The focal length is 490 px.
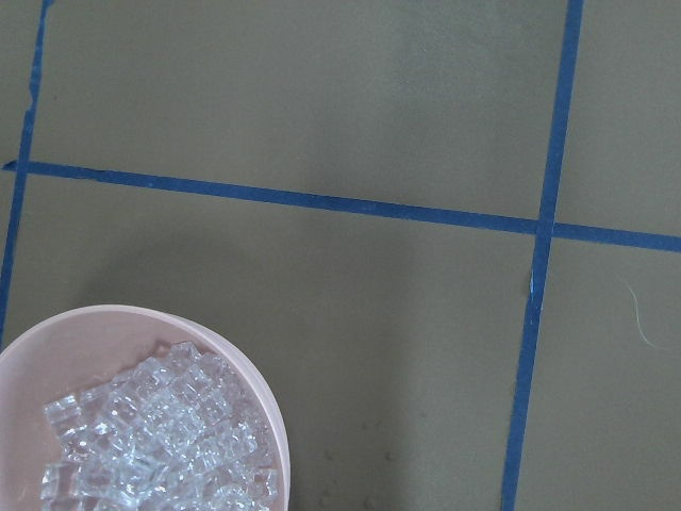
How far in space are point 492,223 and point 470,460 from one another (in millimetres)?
164

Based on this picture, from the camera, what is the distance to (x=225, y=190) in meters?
0.370

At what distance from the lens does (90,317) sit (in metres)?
0.287

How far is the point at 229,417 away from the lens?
323 millimetres

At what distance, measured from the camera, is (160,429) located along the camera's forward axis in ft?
1.046

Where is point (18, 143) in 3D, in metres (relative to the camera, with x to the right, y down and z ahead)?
(-0.262, -0.090, 0.398)

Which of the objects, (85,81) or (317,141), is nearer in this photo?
(317,141)

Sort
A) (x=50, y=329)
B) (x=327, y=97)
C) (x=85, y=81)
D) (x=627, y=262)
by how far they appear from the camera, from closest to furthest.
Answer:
(x=50, y=329), (x=627, y=262), (x=327, y=97), (x=85, y=81)

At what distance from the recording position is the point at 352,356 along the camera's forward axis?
0.352 m

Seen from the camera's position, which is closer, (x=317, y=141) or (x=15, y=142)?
(x=317, y=141)

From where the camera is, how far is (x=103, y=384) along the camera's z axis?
348mm

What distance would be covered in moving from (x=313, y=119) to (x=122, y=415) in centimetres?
24.4

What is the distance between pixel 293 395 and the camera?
35.7 centimetres

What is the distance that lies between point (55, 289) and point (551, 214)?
0.377 meters

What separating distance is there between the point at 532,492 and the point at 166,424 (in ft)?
0.812

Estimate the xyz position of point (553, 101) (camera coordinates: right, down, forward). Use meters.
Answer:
(0.145, -0.104, 0.337)

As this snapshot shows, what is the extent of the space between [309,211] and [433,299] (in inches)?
4.32

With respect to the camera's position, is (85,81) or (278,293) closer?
(278,293)

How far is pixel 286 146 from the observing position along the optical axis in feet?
1.195

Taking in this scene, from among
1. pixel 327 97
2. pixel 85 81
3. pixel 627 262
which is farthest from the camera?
pixel 85 81

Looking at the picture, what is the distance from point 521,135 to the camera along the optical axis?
339 mm

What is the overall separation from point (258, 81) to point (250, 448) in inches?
10.23

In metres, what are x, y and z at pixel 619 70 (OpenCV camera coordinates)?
(0.188, -0.124, 0.331)
